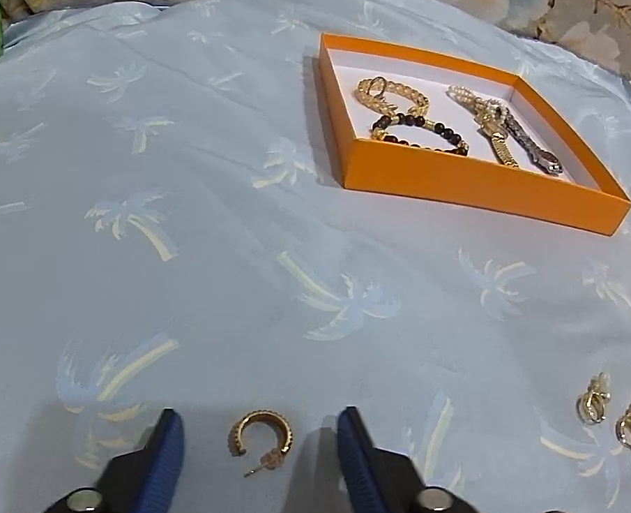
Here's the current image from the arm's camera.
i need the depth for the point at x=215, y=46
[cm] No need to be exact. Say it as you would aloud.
thirty-five centimetres
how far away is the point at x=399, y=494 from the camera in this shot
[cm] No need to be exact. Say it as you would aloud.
eight centimetres
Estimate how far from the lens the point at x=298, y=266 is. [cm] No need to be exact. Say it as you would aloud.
eighteen centimetres
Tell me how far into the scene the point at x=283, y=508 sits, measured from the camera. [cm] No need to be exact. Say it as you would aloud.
eleven centimetres
